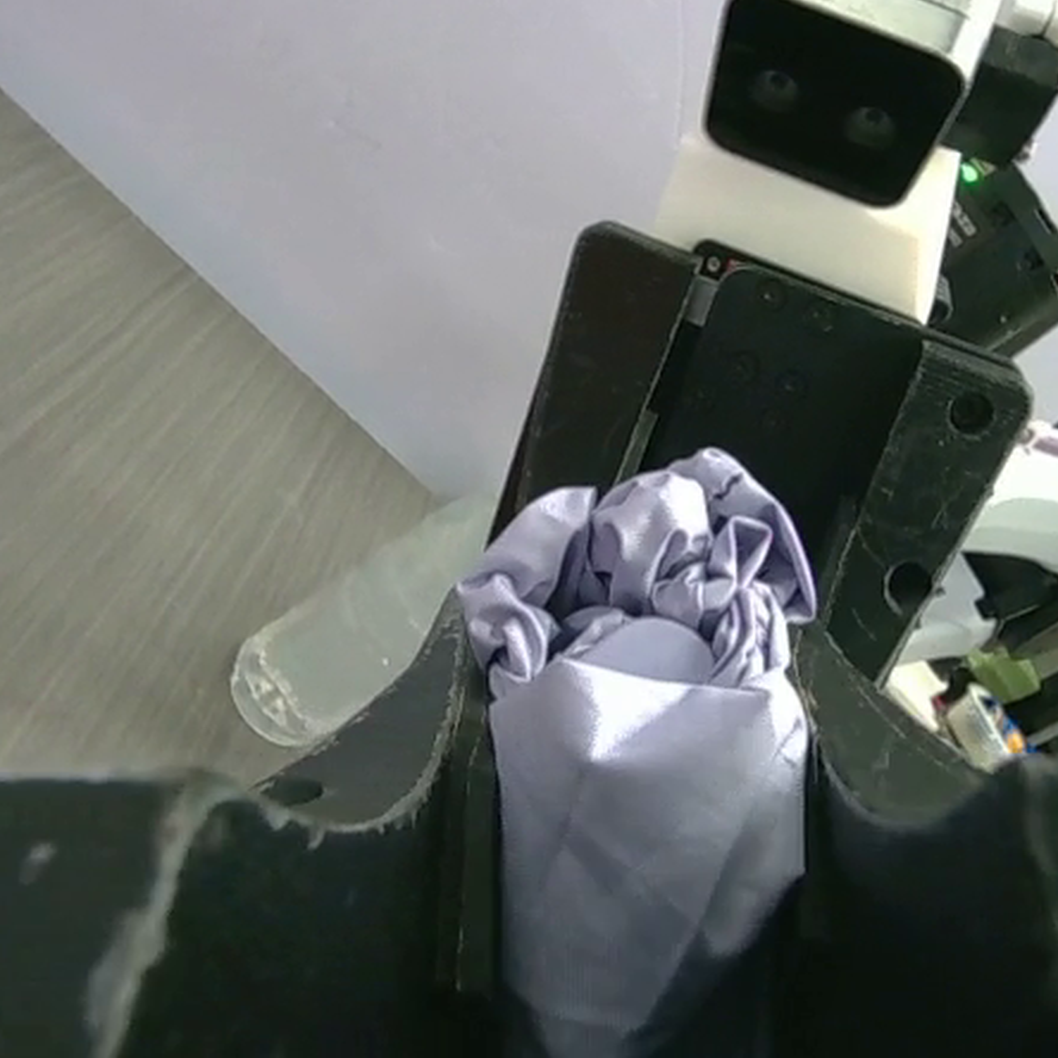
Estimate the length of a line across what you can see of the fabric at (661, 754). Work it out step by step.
True span ≈ 2.8 cm
Opposite edges: (500, 772), (805, 738)
Span in pixels = √((805 - 500)² + (772 - 738)²) = 307 px
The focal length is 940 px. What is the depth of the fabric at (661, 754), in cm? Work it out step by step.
Distance from the camera = focal length · true span / span in pixels = 940 · 2.8 / 307 = 8.6 cm
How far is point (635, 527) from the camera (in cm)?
11.8
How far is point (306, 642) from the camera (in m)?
0.47
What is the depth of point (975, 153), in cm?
17.6
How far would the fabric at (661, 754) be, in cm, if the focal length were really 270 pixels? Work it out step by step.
Distance from the camera = focal length · true span / span in pixels = 270 · 2.8 / 307 = 2.5 cm
